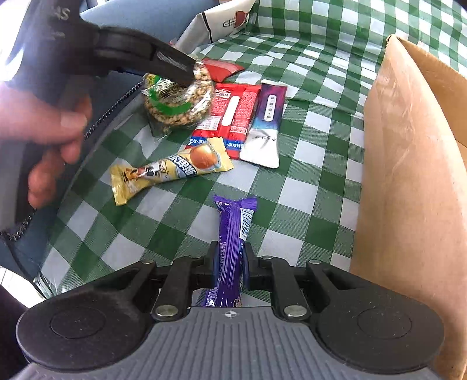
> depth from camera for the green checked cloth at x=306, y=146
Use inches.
9 inches
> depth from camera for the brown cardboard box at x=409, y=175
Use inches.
4 inches
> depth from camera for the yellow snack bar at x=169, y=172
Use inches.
8 inches
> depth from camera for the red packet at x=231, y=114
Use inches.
10 inches
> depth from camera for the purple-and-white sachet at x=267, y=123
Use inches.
9 inches
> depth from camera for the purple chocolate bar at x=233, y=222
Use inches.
6 inches
